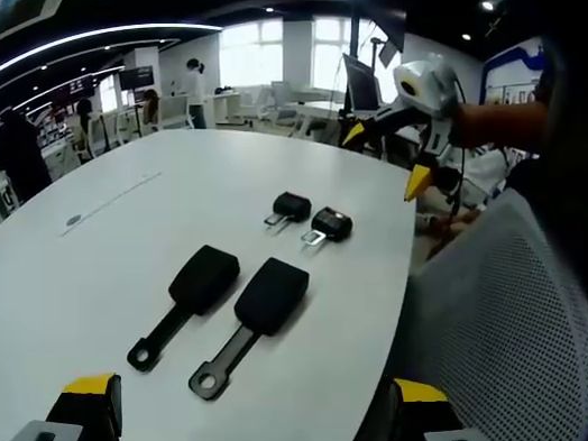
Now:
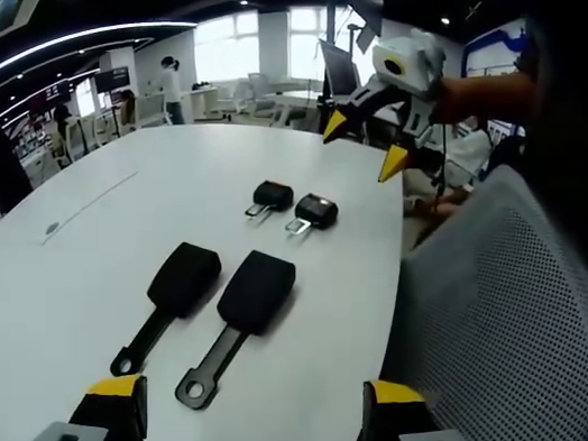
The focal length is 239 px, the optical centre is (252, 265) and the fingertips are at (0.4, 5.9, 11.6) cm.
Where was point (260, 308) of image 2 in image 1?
[273, 311]
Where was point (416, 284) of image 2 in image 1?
[421, 299]
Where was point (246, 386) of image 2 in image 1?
[256, 382]
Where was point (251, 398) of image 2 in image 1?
[260, 393]
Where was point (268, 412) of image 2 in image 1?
[275, 407]
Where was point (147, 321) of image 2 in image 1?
[166, 316]
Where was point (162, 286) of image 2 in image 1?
[182, 284]
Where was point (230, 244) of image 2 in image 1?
[249, 249]
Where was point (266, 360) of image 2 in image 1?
[276, 360]
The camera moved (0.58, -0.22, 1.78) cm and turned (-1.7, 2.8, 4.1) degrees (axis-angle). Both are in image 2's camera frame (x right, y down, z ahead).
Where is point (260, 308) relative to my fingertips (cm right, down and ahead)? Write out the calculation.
In image 1: (273, 311)
Lens distortion: small
Without the rotation = (273, 311) rotated by (1.7, -2.8, -4.1) degrees = (264, 302)
Disparity in y = 302 - 308 = -6 px, too small to triangulate
Depth ~ 20.4 cm
Right of the camera = (x - centre x) * depth / focal length = (260 - 252) * 20.4 / 239 = 0.7 cm
Down from the camera = (y - centre y) * depth / focal length = (308 - 265) * 20.4 / 239 = 3.7 cm
From the fingertips = (right, down, depth) - fingertips = (0.7, 3.7, 20.4) - (0.4, 5.9, 11.6) = (0.3, -2.2, 8.8) cm
Would the fingertips close on that exact spot? no
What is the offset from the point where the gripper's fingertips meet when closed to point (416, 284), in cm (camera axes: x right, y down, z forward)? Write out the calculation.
In image 1: (421, 299)
Lens distortion: too large to triangulate
Depth ~ 22.7 cm
Right of the camera ~ 18.9 cm
Down from the camera ~ 2.2 cm
From the fingertips = (right, down, depth) - fingertips = (18.9, 2.2, 22.7) - (0.4, 5.9, 11.6) = (18.5, -3.7, 11.1) cm
Would the fingertips close on that exact spot? no
